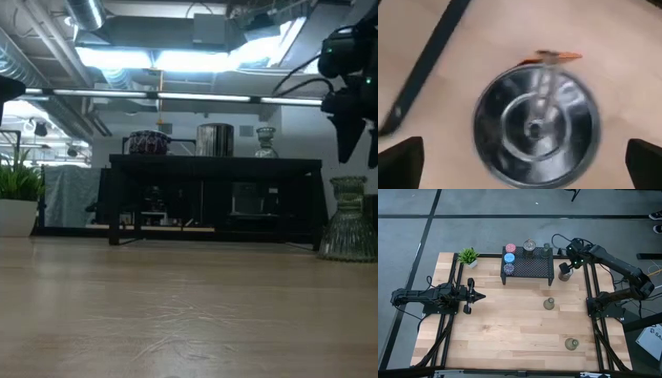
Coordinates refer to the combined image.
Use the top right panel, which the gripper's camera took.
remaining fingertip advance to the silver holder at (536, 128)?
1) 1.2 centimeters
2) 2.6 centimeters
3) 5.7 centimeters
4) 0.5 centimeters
3) 5.7 centimeters

